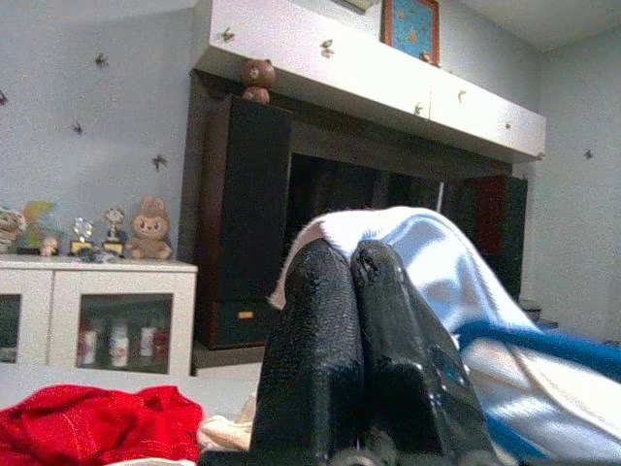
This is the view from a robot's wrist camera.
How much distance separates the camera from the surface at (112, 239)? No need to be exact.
132 cm.

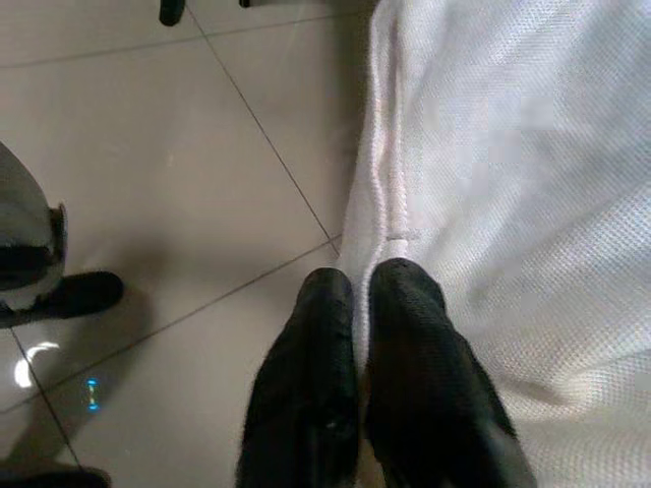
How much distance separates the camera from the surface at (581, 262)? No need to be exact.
9 cm.

